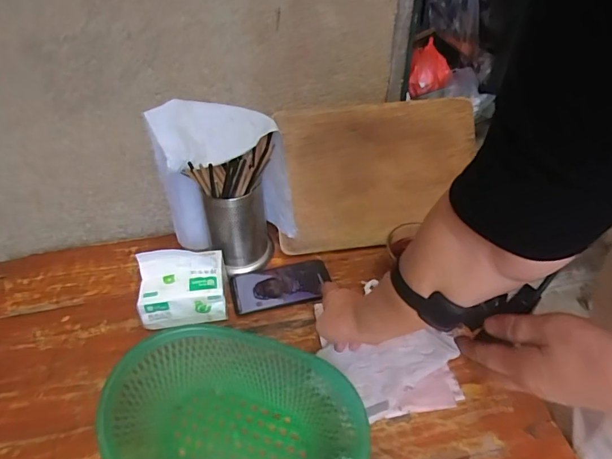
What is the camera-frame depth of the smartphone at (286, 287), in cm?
71.1
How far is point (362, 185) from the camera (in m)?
0.753
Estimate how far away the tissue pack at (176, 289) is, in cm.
65.5
